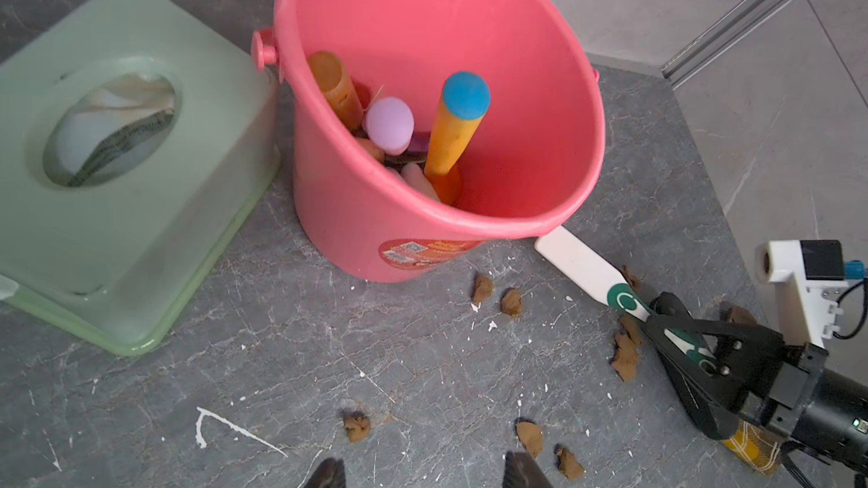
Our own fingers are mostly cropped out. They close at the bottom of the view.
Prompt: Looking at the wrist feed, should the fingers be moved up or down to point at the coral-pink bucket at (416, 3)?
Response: up

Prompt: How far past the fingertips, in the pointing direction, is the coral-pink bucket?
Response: 27 centimetres

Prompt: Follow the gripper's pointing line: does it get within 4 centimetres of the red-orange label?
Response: yes

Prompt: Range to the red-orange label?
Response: 26 centimetres

